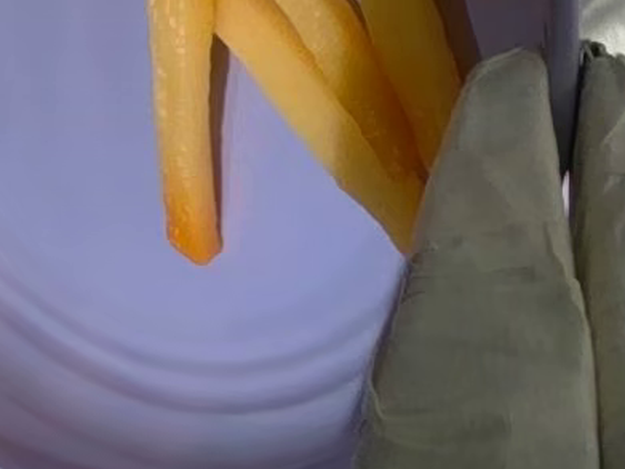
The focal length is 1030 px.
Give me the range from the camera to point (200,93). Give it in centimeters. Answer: I'd estimate 16.9 cm.
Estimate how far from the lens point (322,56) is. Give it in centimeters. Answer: Close to 15.5 cm.
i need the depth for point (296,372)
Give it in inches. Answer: It's 7.0 in away.
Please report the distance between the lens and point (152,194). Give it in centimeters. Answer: 19.6 cm or so.
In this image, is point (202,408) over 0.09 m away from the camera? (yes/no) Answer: Yes.
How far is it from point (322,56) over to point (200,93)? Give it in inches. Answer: Roughly 1.0 in in a straight line.
